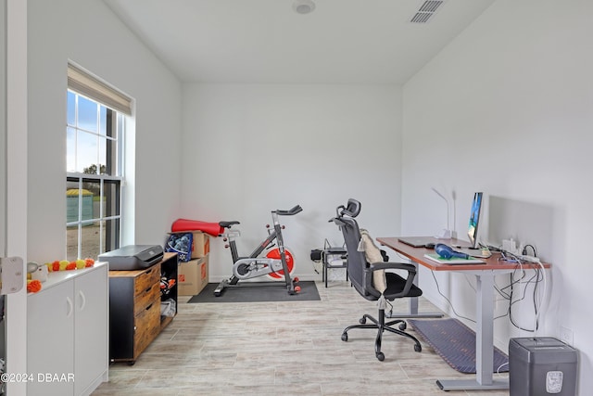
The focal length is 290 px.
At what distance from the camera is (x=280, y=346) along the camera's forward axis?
248 cm

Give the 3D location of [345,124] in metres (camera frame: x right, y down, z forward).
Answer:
(0.72, -1.09, 4.35)

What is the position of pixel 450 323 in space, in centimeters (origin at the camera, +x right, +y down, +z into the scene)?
(152, 123, 288)

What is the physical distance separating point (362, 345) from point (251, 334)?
1.00 metres

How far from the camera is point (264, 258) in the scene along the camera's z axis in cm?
396

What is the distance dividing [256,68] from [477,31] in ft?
7.90

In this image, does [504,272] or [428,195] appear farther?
[428,195]

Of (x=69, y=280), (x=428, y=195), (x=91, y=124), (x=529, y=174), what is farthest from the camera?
(x=428, y=195)

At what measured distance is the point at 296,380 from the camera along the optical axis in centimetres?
203

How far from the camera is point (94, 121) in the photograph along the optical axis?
2.54 meters

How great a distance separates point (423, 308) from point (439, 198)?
4.11 feet

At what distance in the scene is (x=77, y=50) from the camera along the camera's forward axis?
6.93 ft

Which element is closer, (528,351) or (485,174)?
(528,351)

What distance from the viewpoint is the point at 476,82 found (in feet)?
8.74

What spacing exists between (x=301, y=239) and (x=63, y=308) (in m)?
3.06

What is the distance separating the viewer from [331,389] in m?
1.93

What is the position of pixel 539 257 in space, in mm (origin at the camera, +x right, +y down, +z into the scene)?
(1669, 407, 2008)

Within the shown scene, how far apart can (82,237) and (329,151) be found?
3144 millimetres

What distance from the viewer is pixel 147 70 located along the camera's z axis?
3203mm

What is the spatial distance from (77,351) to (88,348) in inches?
4.1

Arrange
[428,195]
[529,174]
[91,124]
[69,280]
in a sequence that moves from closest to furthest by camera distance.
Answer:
1. [69,280]
2. [529,174]
3. [91,124]
4. [428,195]

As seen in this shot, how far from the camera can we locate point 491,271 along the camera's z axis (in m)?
1.89
